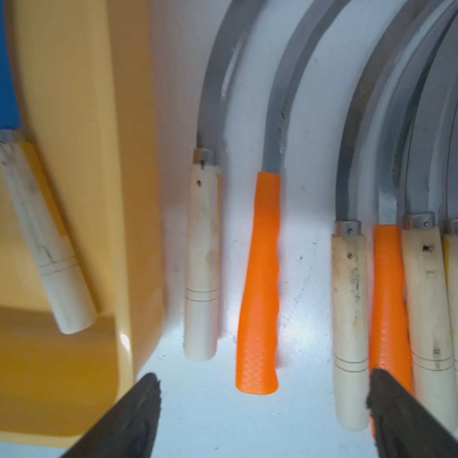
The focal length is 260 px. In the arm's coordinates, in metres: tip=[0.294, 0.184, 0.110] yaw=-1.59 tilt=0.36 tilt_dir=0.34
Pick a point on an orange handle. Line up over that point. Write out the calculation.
Orange handle: pixel (261, 278)
Spot straight below the gripper: (259, 300)
Gap right in the image ≈ 0.001 m
Gap up in the image ≈ 0.014 m
Image right, in the arm's axes = (cos(yaw), sin(yaw)) = (cos(-1.59), sin(-1.59)) = (-0.019, -1.000)
Image up, in the arm's axes = (-sin(yaw), cos(yaw)) = (1.000, -0.019)
Move = gap right × image right + gap up × image up = 0.001 × (-0.019, -1.000) + 0.014 × (1.000, -0.019) = (0.014, -0.001) m
New position = tip + move = (0.294, 0.184) + (0.014, -0.001) = (0.308, 0.183) m
Distance to move = √(0.014² + (-0.001)²) = 0.014 m
Lined up already (within 0.02 m)? 0.014 < 0.02, so yes
